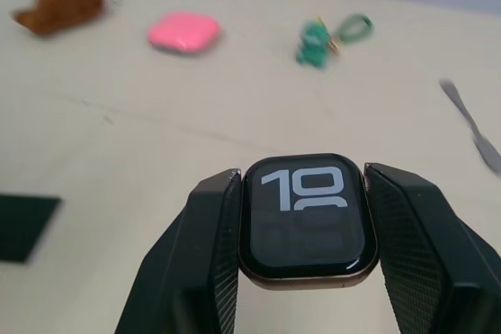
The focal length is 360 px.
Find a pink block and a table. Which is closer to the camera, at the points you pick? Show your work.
Pink block: pixel (183, 31), depth ~ 42.9 cm
Table: pixel (114, 132), depth ~ 32.9 cm
Compare the depths: 32.9 < 42.9
Answer: table
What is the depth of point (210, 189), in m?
0.084
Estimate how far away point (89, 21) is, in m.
0.483
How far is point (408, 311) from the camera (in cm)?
7.2
